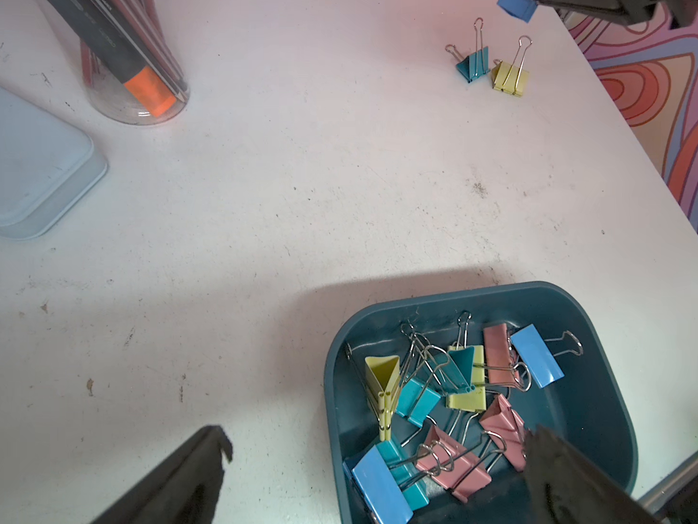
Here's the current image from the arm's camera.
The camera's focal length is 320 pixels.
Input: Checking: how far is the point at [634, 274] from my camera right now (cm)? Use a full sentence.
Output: Measured from the camera, the point at [634, 274] is 40.0 cm away.
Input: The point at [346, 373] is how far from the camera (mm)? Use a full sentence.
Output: From the viewpoint of this photo, the point at [346, 373] is 266 mm away.
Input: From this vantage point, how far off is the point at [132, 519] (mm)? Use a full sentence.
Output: Along the camera's viewing axis, the point at [132, 519] is 66 mm out.
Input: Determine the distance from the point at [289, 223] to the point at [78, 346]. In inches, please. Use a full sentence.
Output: In the real scene, the point at [289, 223] and the point at [78, 346] are separated by 6.9 in, point to point.
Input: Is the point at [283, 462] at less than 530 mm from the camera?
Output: Yes
